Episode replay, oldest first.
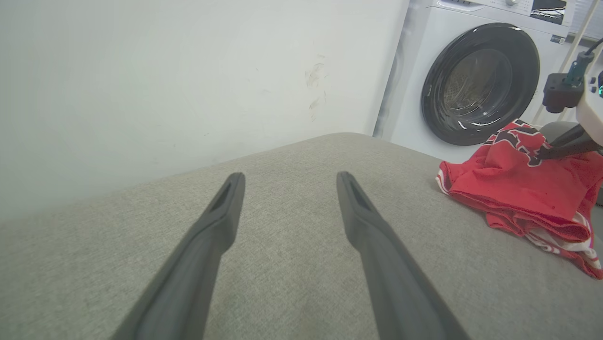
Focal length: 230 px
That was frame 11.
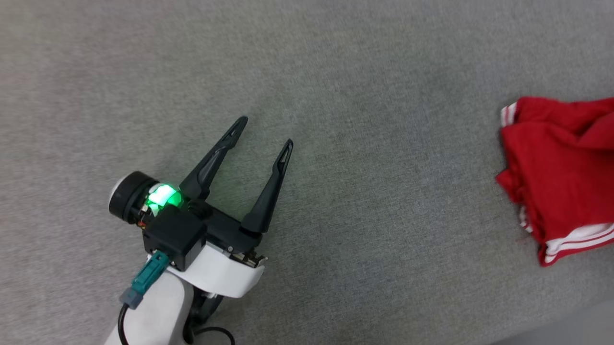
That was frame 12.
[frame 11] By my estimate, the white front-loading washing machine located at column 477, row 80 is 880mm from the camera.
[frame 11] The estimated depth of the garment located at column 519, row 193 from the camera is 277mm.
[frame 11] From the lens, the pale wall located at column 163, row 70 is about 402mm away.
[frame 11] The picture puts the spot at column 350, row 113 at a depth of 926mm.
